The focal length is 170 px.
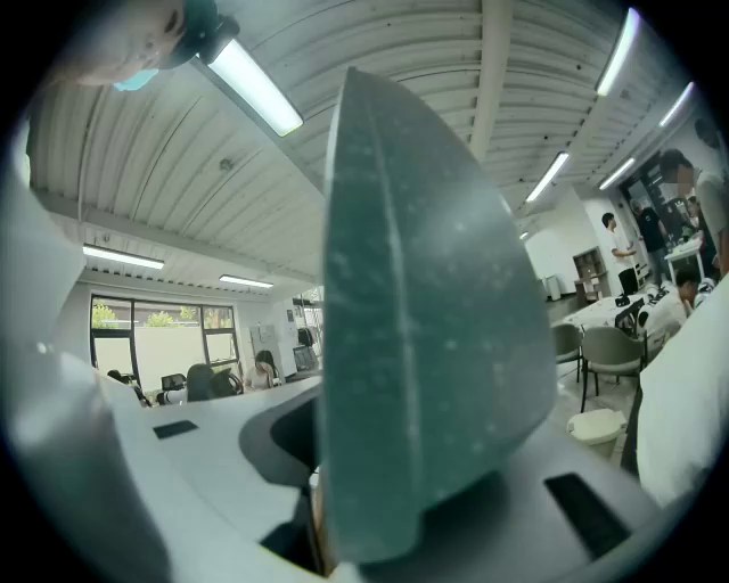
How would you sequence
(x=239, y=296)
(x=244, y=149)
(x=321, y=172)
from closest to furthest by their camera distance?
(x=244, y=149)
(x=321, y=172)
(x=239, y=296)

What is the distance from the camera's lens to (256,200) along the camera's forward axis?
5.841 ft

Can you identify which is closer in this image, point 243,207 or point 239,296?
point 243,207

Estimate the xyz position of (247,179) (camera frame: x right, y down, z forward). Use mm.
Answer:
(-1285, -1214, 1445)

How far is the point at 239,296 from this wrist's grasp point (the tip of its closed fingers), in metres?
5.482

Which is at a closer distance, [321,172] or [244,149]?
[244,149]

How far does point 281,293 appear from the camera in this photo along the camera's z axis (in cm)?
500.4

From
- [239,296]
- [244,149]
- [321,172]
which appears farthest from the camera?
[239,296]

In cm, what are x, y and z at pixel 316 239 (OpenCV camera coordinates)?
(-94.8, -97.2, 308.8)

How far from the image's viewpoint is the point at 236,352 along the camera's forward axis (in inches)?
152.74

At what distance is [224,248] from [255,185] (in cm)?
148.0

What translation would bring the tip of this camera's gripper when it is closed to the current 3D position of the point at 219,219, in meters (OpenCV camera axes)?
(-1.958, -1.017, 1.671)

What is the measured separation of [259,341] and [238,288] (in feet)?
4.988

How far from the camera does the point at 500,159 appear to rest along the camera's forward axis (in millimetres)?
1796

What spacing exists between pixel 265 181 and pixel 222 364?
4.399m

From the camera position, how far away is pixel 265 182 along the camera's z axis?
1588mm

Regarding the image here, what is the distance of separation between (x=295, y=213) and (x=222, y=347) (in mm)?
3958

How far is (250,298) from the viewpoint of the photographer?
14.936ft

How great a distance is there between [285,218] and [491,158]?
10.319 feet

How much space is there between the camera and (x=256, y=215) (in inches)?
79.23

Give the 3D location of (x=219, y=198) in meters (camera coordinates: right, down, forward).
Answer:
(-1.723, -1.085, 1.497)

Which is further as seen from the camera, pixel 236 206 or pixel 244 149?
pixel 236 206

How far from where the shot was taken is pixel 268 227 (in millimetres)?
2331

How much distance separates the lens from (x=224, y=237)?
2139mm

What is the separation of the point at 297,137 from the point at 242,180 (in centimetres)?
77.9
